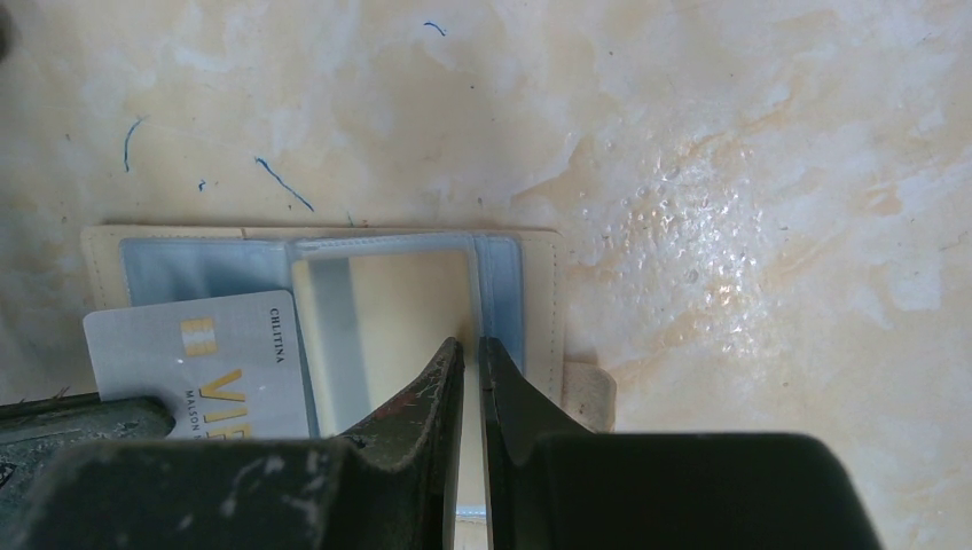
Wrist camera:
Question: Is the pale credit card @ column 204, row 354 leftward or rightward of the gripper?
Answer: left

